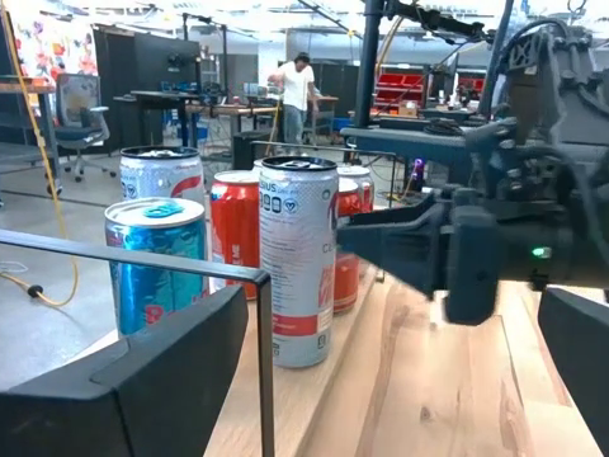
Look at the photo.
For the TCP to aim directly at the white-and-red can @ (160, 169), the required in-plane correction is 6 inches left and 0 inches up.
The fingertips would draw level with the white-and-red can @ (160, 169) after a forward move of 7 inches.
